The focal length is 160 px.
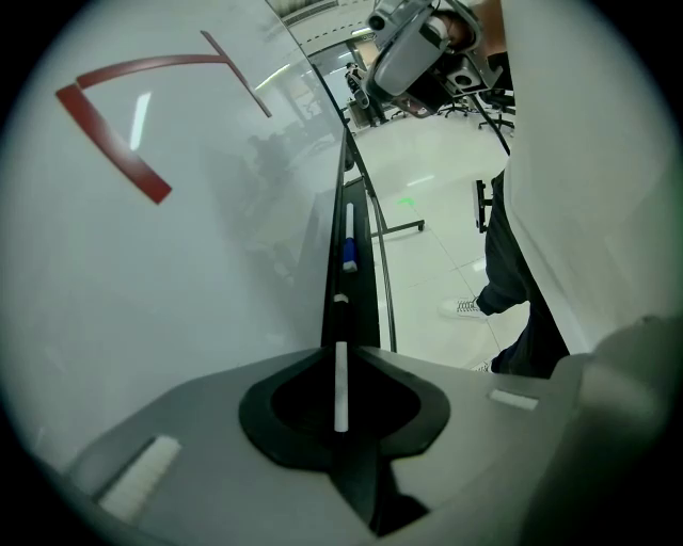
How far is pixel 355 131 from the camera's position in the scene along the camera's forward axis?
2.820m

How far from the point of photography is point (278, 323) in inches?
3.54

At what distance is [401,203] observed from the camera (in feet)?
4.996

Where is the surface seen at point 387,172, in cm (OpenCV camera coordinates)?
(60.0, -130.4, 191.1)

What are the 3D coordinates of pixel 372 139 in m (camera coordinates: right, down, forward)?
(0.599, -2.606, 2.654)

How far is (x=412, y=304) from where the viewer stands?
0.969 meters

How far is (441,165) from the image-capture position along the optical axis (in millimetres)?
1578

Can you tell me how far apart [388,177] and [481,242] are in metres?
1.393

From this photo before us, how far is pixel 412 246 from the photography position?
1197 millimetres

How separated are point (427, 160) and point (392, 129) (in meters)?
1.406

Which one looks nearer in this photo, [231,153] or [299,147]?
[231,153]

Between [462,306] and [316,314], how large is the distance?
91.6 centimetres

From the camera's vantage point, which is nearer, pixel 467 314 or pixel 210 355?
pixel 210 355

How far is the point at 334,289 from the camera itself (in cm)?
15.7

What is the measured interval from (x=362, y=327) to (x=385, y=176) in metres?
2.217

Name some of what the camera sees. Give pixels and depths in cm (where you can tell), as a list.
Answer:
- black tray (361,279): 15.5 cm
- dark trouser leg (510,288)
- shoe (467,307): 70.9 cm
- pale floor (427,171): 162.4 cm
- whiteboard marker (348,241): 18.0 cm
- thin white strip (342,386): 9.9 cm

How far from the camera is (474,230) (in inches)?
40.34

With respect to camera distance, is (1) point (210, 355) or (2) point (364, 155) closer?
(1) point (210, 355)
